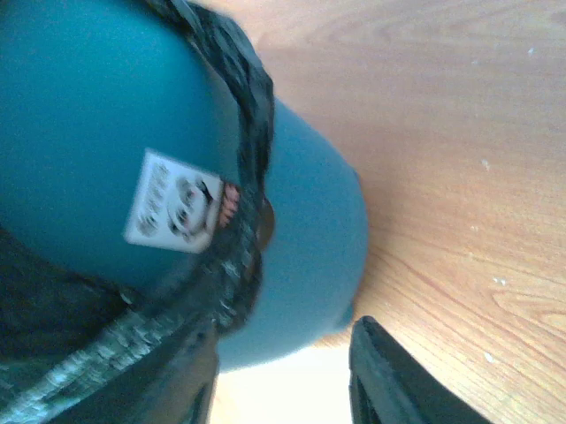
[request] Length of the straight line joining the bin at (80, 132) and the spot at pixel (396, 209)? Tell me briefly.
[reply] About 23.3 centimeters, straight-line.
[request] Tell me the distance between the white sticker at (172, 203) and the spot at pixel (504, 334). Tell me briefly.
[reply] Around 21.3 centimeters, point to point.
[request] What's the distance from my viewpoint to the bin at (80, 132)? Tell me briefly.
[reply] 10.6 centimeters, roughly.
[request] Would the spot at pixel (321, 211) be farther from the viewpoint than the white sticker at (172, 203)? (yes/no)
[reply] yes
[request] Which is nearer to the camera, would you say: the spot at pixel (216, 162) or the spot at pixel (396, 209)? Tell me briefly.
[reply] the spot at pixel (216, 162)
[request] Okay, how far behind the spot at pixel (504, 334) does the spot at pixel (340, 336) sit? Tell me briefly.
[reply] Depth difference is 7.0 centimeters.
[request] From the camera's point of view, which is nearer: the spot at pixel (233, 168) or the spot at pixel (67, 311)? Tell me briefly.
[reply] The spot at pixel (67, 311), by the look of it.
